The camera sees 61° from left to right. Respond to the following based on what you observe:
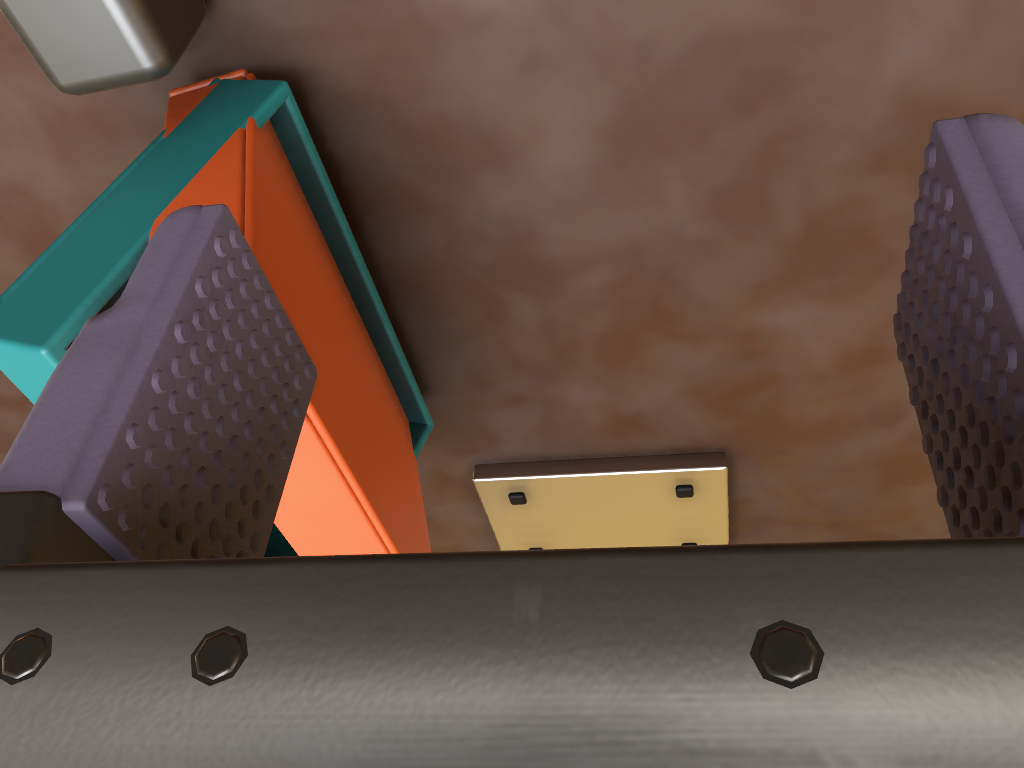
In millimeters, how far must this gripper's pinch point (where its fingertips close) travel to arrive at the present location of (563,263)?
258

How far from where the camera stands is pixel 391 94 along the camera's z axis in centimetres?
32.7

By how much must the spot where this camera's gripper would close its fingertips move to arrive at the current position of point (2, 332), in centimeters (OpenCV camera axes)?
(-15.0, 0.3, 11.1)

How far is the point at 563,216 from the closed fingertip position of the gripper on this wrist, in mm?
241

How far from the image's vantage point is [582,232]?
37.0 cm

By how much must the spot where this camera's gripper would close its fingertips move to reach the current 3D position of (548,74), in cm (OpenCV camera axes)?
(0.4, -9.5, 18.6)

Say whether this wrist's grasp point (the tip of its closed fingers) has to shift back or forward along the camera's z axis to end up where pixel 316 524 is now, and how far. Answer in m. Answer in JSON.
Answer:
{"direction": "forward", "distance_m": 0.171}

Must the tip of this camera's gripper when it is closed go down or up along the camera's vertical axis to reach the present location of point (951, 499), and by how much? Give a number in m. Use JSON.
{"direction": "down", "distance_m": 0.032}

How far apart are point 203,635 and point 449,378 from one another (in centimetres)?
38.2

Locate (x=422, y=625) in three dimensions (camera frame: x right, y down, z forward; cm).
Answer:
(-0.7, 1.9, 6.7)

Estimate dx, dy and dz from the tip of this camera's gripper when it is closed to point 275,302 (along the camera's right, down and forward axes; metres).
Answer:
(-0.046, 0.005, 0.007)

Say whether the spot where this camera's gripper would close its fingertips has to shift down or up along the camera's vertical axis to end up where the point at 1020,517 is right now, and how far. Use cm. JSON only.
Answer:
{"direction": "down", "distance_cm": 3.0}

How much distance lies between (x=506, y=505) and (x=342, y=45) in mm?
289

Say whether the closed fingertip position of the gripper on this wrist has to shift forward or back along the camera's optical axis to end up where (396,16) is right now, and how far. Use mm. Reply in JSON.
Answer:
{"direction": "forward", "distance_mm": 173}

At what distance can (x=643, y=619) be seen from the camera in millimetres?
64

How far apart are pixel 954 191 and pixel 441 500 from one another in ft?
1.516

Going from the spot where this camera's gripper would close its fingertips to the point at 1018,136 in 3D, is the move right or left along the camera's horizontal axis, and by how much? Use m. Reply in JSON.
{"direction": "right", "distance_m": 0.050}

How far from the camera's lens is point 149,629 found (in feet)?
0.235

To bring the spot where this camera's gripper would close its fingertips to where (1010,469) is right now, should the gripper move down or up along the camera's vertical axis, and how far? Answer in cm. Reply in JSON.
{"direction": "down", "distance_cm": 2.6}

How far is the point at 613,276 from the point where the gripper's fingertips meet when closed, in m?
0.263
